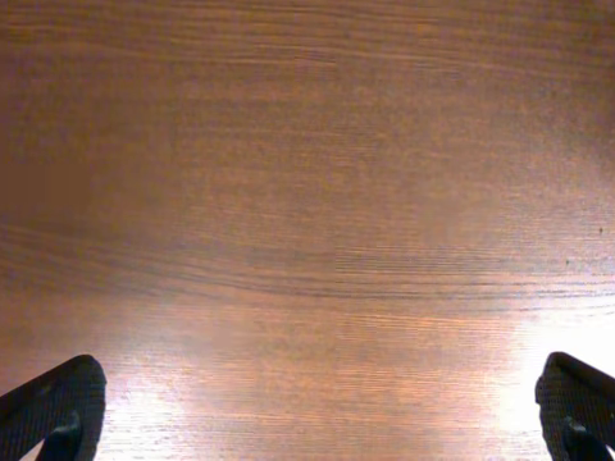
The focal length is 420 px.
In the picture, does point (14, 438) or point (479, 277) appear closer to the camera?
point (14, 438)

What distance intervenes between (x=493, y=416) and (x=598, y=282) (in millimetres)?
134

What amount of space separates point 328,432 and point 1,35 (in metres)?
0.370

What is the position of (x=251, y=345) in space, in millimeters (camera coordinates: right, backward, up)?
(-42, -325, -89)

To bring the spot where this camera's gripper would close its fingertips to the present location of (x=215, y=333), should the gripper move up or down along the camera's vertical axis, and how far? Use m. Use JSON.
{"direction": "down", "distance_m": 0.045}

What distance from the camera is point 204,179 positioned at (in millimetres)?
298

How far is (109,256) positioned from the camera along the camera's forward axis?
31.7cm

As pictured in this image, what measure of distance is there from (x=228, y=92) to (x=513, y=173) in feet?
0.665

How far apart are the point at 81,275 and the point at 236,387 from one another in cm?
14.5

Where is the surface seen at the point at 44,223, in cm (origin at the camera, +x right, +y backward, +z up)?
(-19.1, -31.5, 0.5)

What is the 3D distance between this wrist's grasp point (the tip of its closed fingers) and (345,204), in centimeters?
20.7

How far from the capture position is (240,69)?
27.9 cm

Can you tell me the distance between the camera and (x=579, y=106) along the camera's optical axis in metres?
0.266

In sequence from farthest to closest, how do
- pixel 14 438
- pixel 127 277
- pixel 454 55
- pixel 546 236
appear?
pixel 127 277 > pixel 546 236 > pixel 454 55 > pixel 14 438

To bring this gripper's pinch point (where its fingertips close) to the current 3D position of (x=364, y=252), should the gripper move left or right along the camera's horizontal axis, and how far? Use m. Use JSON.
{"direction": "right", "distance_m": 0.036}

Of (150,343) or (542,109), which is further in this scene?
(150,343)

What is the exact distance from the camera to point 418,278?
0.303 m

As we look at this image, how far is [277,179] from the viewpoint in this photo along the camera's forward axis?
294 mm

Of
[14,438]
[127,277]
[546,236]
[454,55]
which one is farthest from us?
[127,277]

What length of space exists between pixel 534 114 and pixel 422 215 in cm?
10.1

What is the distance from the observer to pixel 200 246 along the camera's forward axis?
310mm

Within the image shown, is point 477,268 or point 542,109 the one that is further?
point 477,268

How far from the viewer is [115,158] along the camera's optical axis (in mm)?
300

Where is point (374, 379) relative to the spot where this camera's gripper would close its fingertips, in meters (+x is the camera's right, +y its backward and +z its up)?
(0.047, -0.229, -0.084)

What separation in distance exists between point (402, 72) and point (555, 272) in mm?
182

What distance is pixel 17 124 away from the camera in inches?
11.80

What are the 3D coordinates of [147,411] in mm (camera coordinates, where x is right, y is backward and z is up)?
(-129, -346, -148)
